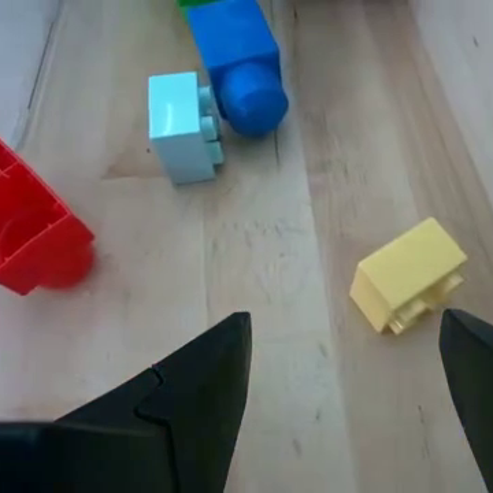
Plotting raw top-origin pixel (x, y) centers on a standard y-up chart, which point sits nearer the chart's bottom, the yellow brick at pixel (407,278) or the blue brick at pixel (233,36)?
the blue brick
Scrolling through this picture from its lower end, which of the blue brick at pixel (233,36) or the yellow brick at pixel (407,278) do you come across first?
the yellow brick
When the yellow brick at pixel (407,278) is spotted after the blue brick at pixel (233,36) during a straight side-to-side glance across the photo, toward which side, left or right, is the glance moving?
right
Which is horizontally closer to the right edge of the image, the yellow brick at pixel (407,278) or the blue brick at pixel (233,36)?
the yellow brick
